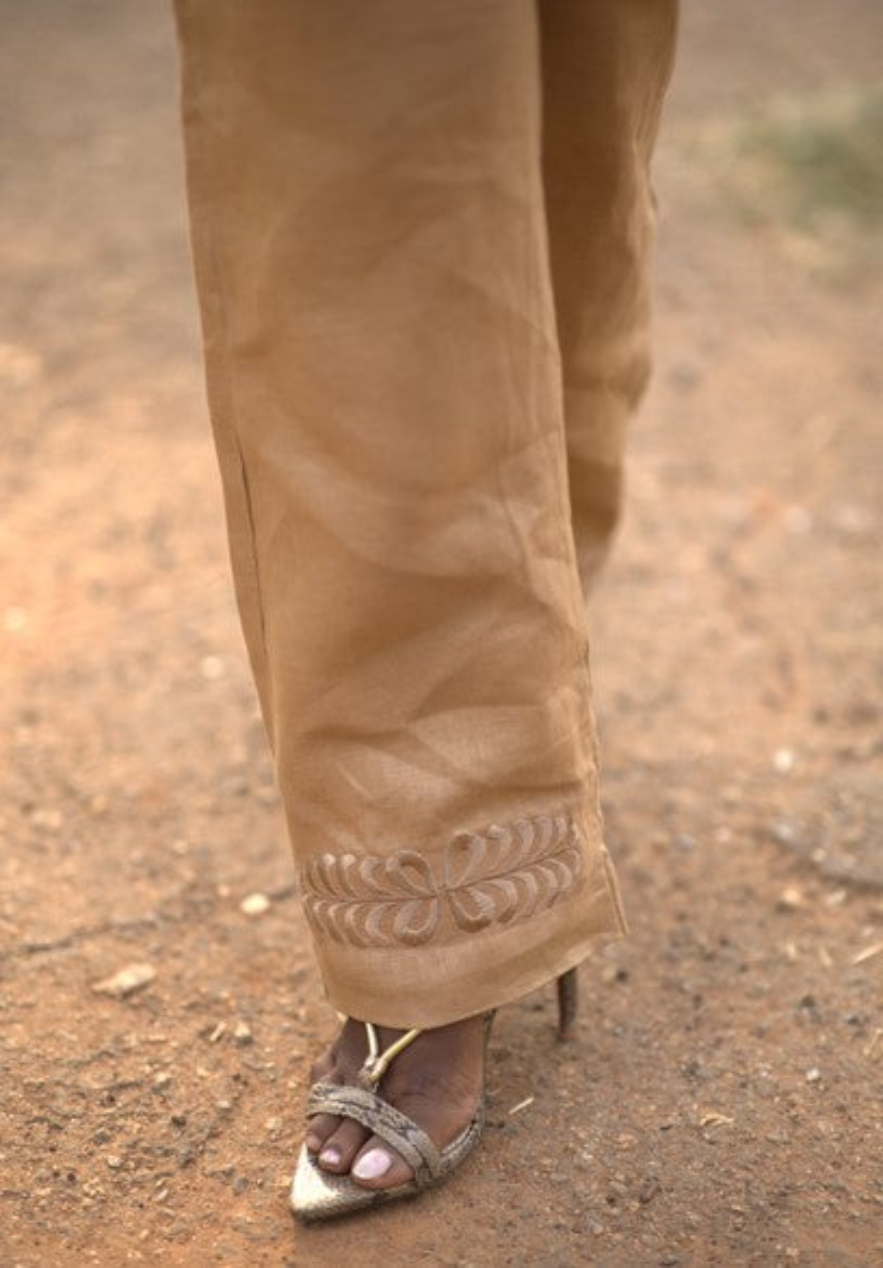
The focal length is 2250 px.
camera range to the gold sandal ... 4.2 ft
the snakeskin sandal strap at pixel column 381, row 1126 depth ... 4.2 ft
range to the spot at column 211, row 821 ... 5.4 ft
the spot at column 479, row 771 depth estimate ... 4.0 ft
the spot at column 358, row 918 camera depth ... 4.1 ft
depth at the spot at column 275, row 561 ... 4.0 ft
